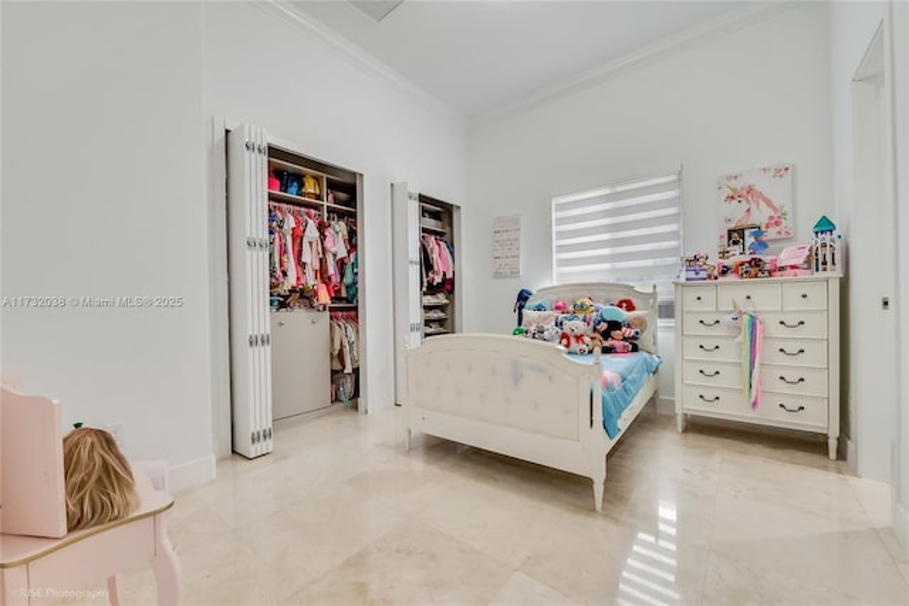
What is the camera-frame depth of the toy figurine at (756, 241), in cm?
287.9
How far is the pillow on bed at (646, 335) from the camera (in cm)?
309.6
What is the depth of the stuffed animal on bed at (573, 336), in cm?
281.6
